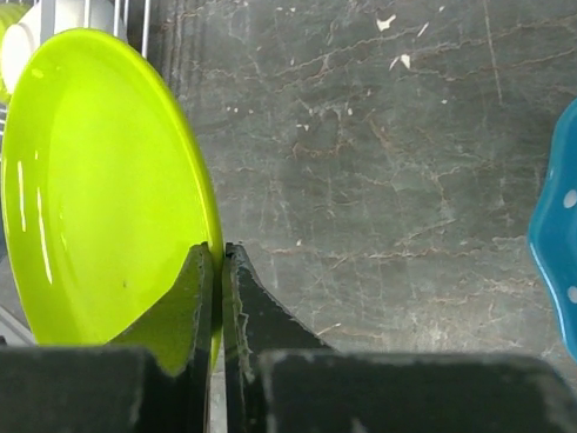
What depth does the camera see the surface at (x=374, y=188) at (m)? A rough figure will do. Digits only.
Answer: 0.30
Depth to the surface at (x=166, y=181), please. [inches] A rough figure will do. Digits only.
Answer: 7
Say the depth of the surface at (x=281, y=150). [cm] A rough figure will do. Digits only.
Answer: 34
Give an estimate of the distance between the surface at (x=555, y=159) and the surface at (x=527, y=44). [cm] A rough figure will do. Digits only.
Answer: 6
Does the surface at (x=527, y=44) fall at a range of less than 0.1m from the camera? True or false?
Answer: False.
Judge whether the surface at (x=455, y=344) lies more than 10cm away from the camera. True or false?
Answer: True.
